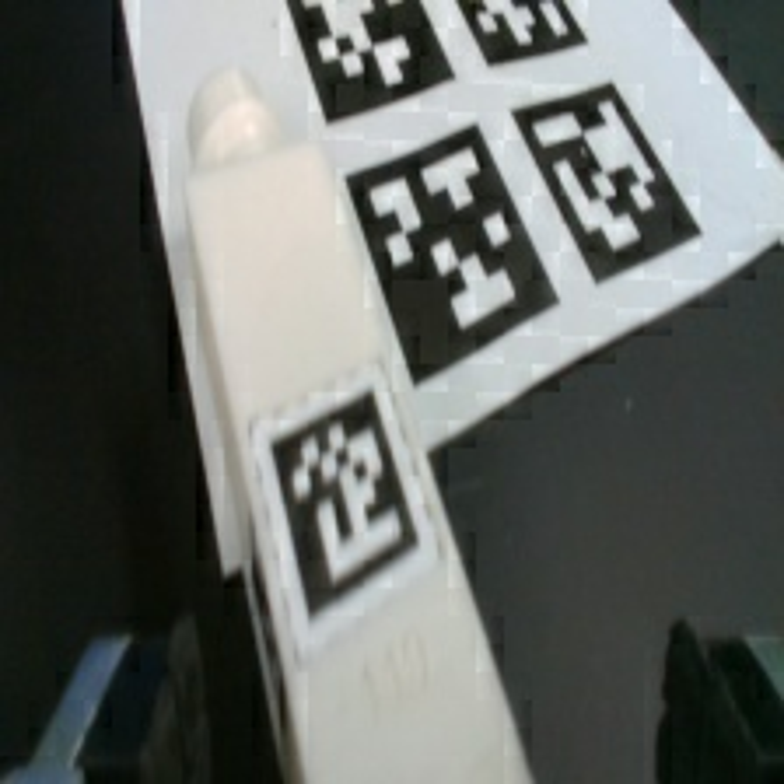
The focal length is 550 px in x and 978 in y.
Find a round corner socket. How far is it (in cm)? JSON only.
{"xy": [229, 117], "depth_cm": 13.0}
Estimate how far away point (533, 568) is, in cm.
12.9
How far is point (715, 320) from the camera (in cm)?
16.9
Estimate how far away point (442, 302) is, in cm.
15.5
